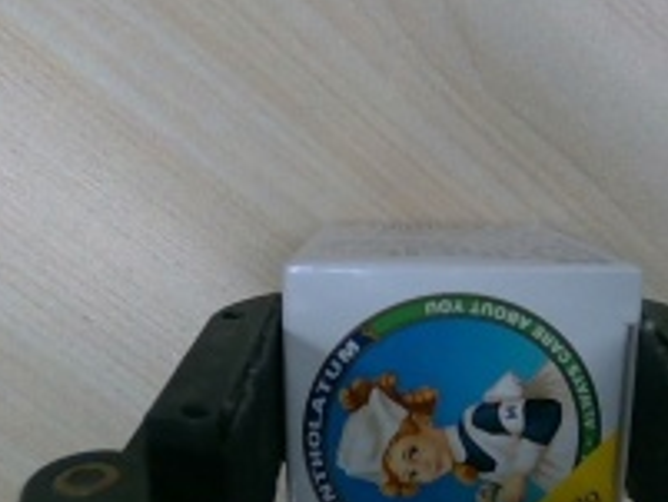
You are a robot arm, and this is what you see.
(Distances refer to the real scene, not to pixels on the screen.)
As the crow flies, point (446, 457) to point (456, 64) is 9.7 centimetres.
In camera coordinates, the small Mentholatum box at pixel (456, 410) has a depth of 7.4 centimetres.
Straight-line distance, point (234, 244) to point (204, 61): 3.7 centimetres.
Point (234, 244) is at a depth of 15.4 centimetres.
